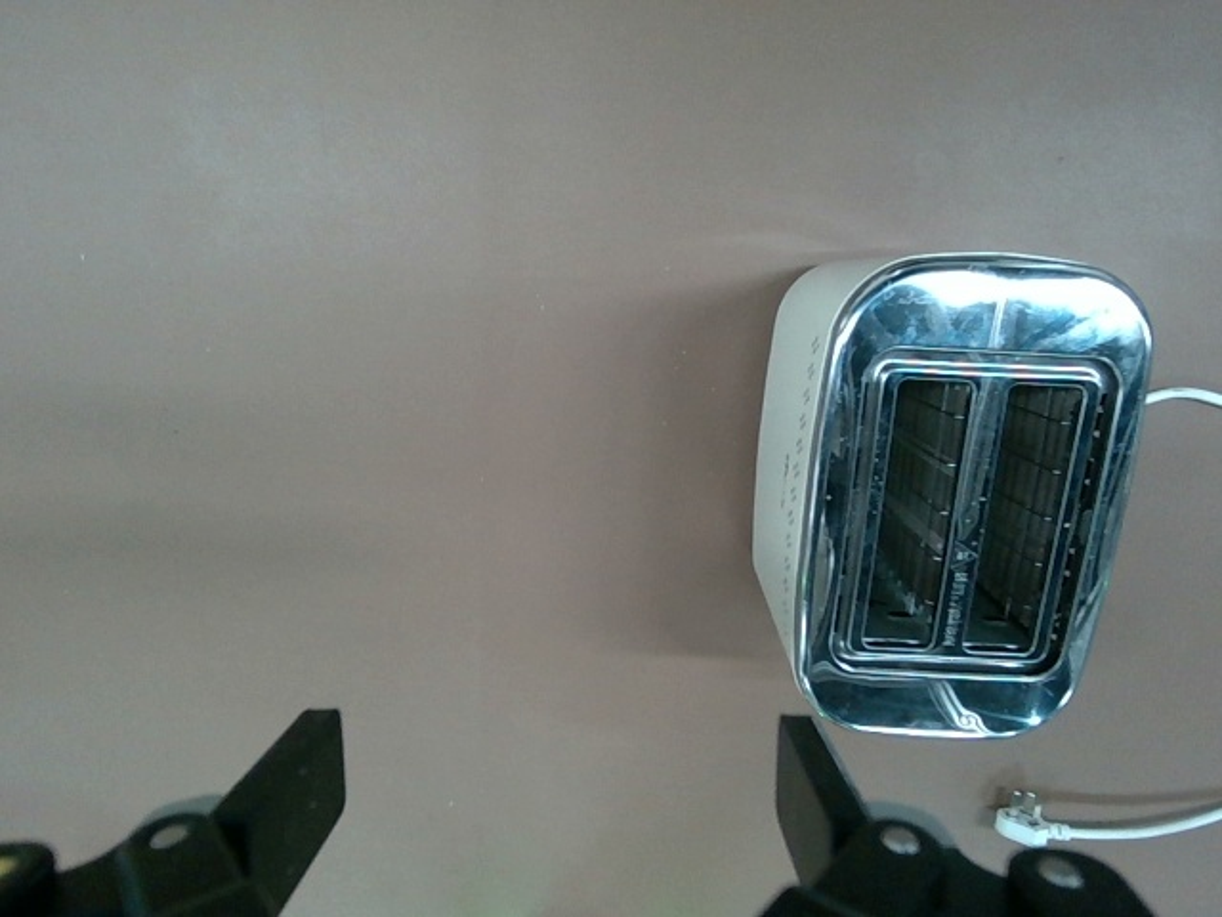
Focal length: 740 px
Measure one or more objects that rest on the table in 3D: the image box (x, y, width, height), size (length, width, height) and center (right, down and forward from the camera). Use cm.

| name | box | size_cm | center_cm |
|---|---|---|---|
| white chrome toaster | [752, 254, 399, 483] | [24.0, 15.6, 18.1] | [17.4, 0.6, 44.3] |

